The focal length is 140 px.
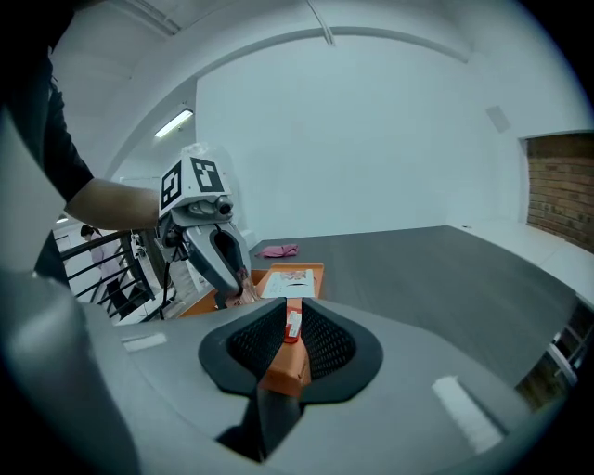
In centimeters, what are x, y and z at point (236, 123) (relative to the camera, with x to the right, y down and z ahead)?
(-35.3, -61.5, 65.5)

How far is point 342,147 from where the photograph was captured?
2.019 ft

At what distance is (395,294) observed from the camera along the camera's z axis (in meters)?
0.28

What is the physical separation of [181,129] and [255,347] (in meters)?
3.74

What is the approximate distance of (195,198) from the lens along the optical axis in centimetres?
14.3

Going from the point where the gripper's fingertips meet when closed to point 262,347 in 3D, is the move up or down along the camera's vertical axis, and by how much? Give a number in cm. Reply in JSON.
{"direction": "down", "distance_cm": 2.3}

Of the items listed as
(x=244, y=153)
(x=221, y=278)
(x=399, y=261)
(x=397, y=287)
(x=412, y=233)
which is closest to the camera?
(x=221, y=278)

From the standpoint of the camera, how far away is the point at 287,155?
26.39 inches

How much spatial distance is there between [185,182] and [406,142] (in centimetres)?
89.0

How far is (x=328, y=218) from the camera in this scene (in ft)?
2.40

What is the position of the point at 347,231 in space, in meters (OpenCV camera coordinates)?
(0.269, 0.003, 0.736)

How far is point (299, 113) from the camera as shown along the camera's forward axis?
596 mm

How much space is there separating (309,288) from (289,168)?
2.026ft

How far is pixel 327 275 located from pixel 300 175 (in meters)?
0.51

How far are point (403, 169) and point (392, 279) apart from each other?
590 millimetres

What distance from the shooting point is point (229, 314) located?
0.07 metres

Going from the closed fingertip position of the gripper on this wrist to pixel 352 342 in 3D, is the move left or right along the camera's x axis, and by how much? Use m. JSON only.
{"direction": "right", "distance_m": 0.034}

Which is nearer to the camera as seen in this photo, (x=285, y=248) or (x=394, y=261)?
(x=394, y=261)

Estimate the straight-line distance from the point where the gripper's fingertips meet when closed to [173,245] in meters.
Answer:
0.17

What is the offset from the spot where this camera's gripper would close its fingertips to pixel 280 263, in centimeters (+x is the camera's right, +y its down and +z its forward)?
(-5.9, 7.1, 42.5)

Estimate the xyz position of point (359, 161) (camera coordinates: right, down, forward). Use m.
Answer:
(0.305, -0.341, 0.623)

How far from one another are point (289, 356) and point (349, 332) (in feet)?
0.38

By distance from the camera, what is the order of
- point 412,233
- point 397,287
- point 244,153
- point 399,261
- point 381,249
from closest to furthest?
point 397,287
point 399,261
point 381,249
point 412,233
point 244,153

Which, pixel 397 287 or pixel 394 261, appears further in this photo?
pixel 394 261

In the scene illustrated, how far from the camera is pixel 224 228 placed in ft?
0.65

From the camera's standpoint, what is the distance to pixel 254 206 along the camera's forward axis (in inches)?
30.63
